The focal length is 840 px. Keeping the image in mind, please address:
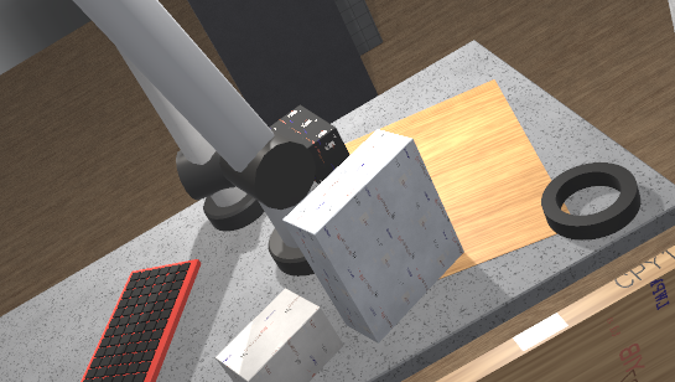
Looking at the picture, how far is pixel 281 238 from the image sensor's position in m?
1.19

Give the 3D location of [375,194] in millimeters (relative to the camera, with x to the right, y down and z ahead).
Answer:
(43, 4, 963)

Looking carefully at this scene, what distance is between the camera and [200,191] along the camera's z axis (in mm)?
1299

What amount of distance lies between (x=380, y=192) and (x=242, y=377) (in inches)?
10.53

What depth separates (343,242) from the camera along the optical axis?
949mm

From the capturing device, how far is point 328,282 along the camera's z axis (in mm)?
1000

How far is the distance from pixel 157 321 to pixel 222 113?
0.36m

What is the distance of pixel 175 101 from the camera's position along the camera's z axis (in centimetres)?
101.0

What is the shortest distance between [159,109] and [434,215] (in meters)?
0.45

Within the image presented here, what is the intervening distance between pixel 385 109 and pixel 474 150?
0.753ft

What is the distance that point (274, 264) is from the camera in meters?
1.23

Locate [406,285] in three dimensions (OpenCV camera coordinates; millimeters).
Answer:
(84, 115, 1034)

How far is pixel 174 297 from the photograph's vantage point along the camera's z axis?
4.061 ft

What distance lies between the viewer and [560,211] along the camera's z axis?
1.04 meters

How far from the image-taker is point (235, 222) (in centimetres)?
131.8

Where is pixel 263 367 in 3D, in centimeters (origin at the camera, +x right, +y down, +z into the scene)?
(-8.6, 20.5, 97.2)

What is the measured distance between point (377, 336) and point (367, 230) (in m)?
0.14

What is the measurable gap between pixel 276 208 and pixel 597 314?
20.22 inches
